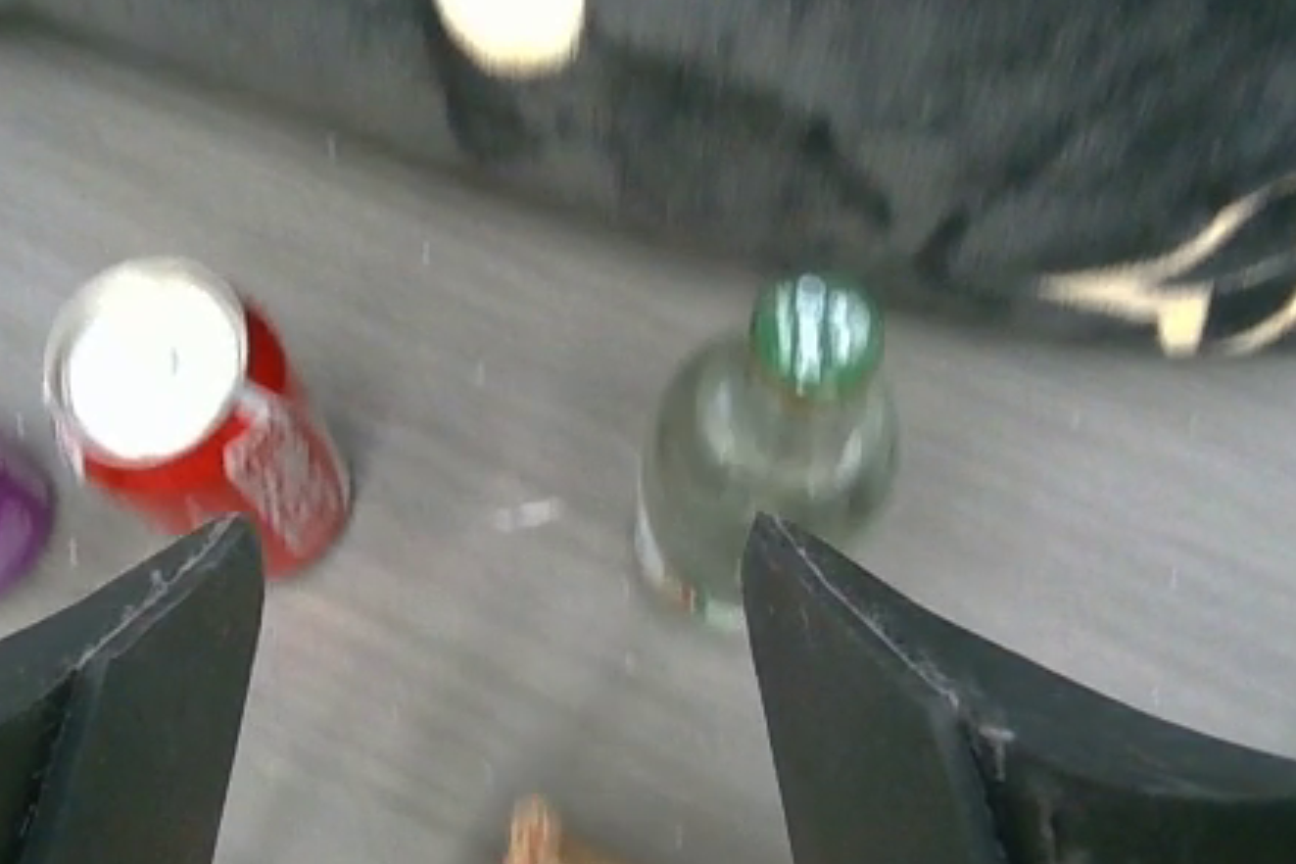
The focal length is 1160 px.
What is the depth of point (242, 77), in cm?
37.9
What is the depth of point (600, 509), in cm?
39.5
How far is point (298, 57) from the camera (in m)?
0.34
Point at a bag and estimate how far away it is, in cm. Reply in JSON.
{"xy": [1044, 10], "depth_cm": 25.2}
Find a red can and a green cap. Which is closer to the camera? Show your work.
Red can: pixel (174, 395), depth ≈ 29.5 cm
Green cap: pixel (815, 333), depth ≈ 23.1 cm
Compare the depths: 23.1 < 29.5
Closer: green cap
